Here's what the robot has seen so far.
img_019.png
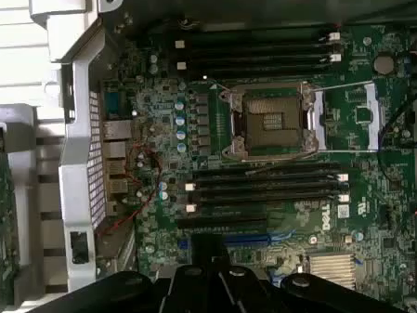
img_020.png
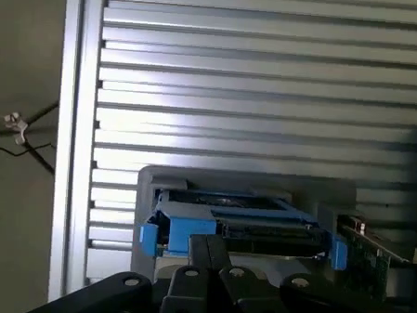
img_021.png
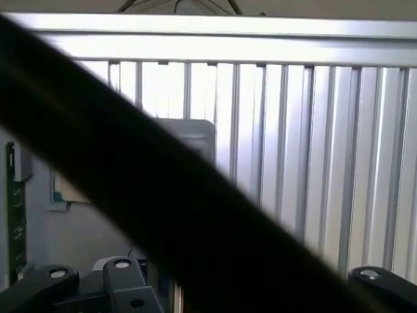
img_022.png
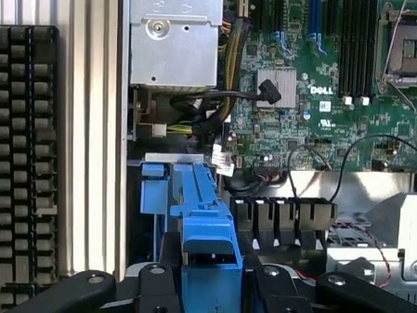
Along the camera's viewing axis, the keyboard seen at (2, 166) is 0.379m out.
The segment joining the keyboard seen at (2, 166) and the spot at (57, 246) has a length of 0.112m.
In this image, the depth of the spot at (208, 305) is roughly 0.121m.
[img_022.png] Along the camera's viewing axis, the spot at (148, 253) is 0.323m out.
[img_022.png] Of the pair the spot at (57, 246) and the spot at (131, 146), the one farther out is the spot at (57, 246).
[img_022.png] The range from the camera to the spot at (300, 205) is 0.362m.
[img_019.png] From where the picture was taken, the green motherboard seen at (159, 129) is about 0.360m away.
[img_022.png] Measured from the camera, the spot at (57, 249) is 0.418m away.
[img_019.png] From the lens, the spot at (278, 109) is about 0.368m away.
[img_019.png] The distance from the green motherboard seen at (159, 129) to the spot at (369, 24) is 0.237m.
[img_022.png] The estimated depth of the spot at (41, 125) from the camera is 0.378m.
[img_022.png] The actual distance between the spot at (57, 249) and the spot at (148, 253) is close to 0.157m.
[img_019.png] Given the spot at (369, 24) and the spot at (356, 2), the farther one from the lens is the spot at (369, 24).
